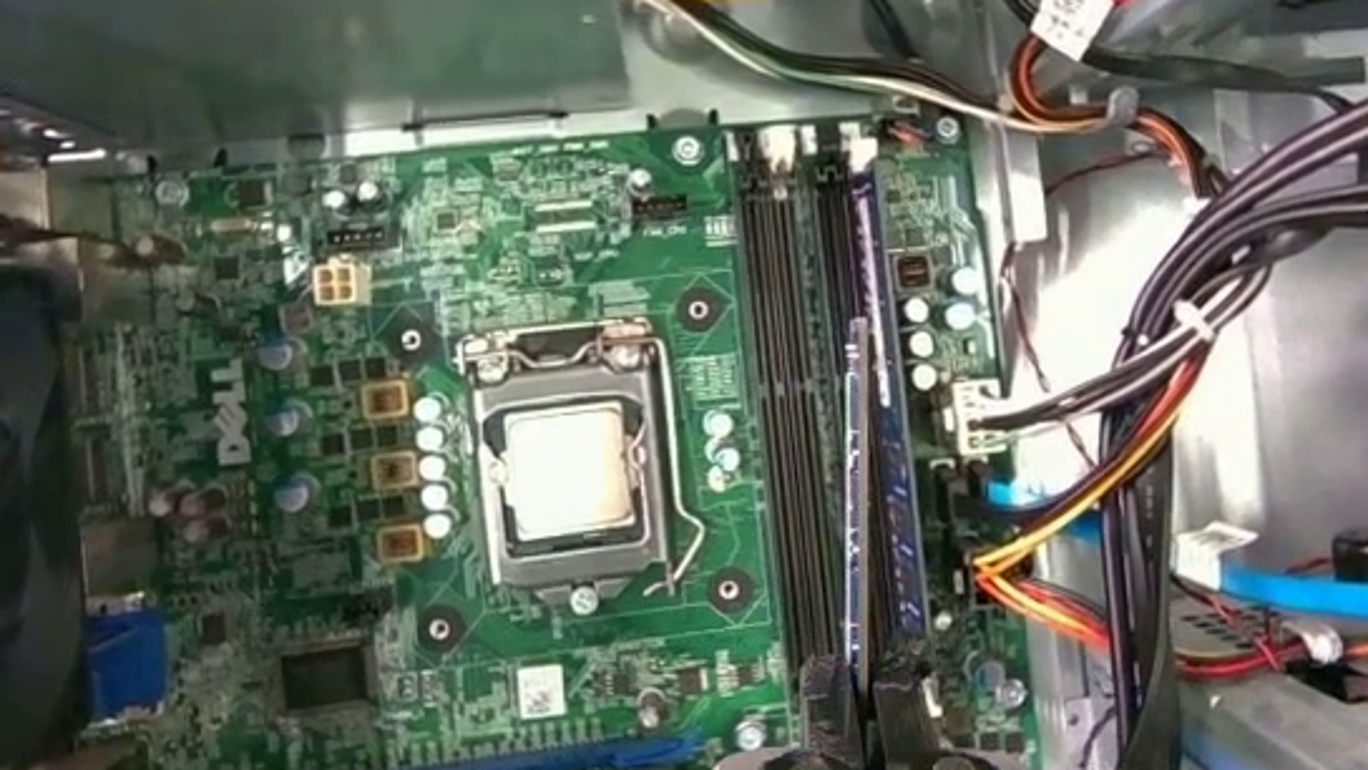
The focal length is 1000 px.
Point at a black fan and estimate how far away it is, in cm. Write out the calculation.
Position in the image: (41, 577)
Edge pixels: (41, 275), (41, 756)
Apparent span = 756 − 275 = 481 px
Physical span ≈ 9.1 cm
Distance = focal length × physical span ÷ apparent span = 1000 × 9.1 ÷ 481 = 18.9 cm
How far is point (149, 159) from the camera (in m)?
0.257
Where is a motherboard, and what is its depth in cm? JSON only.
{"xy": [461, 434], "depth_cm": 25.7}
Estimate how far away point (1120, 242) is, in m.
0.302
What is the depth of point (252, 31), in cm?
18.9
